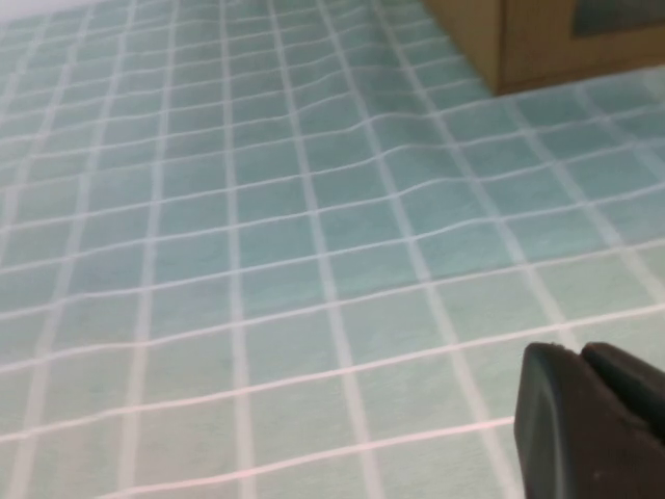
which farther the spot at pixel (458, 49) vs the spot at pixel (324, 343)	spot at pixel (458, 49)
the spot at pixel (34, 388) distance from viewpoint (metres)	0.283
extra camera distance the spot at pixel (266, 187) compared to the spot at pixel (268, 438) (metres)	0.128
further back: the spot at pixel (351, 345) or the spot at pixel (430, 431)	spot at pixel (351, 345)
